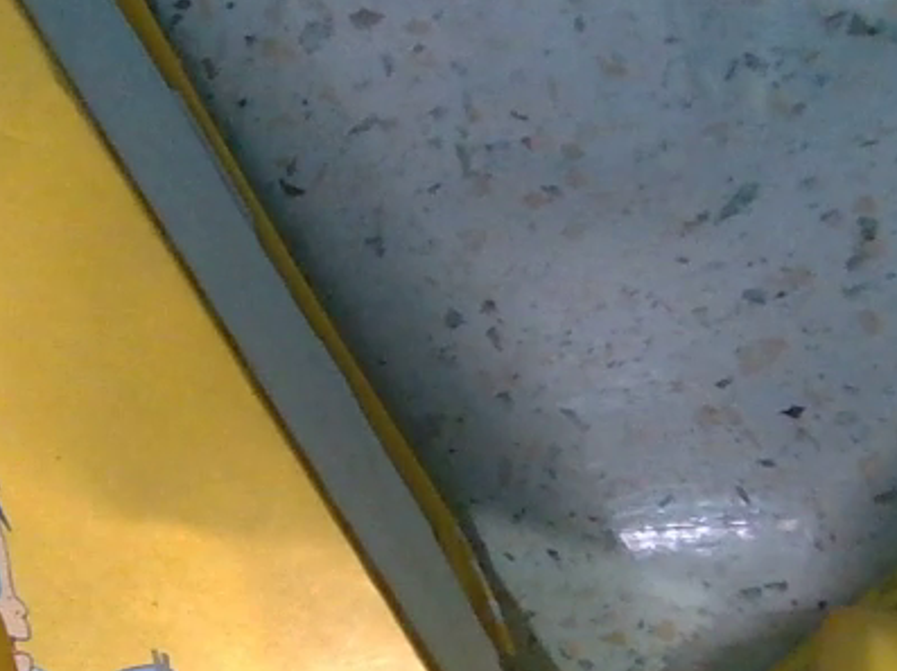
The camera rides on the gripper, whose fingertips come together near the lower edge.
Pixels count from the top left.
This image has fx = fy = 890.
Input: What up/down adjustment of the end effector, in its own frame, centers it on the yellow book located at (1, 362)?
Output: up 2.0 centimetres
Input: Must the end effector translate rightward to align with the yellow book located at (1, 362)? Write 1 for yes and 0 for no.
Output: 0
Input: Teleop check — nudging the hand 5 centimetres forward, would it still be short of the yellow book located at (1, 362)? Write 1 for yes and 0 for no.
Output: 0
